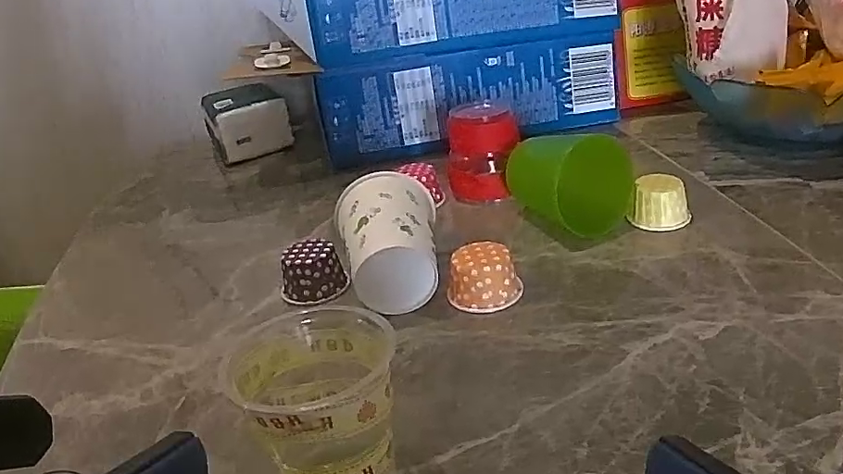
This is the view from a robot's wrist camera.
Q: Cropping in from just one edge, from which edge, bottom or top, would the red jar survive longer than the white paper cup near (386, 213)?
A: bottom
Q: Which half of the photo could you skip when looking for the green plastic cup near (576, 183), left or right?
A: left
